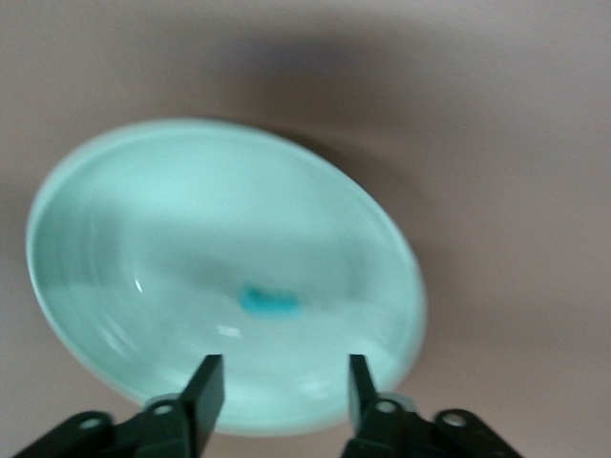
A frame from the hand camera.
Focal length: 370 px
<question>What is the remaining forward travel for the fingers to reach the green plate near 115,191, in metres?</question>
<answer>0.019</answer>
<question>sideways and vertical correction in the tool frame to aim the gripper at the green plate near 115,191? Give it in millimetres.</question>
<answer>82 left / 81 up</answer>
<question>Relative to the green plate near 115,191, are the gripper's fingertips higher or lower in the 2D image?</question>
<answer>lower</answer>
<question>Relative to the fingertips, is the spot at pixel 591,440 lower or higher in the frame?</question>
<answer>lower</answer>
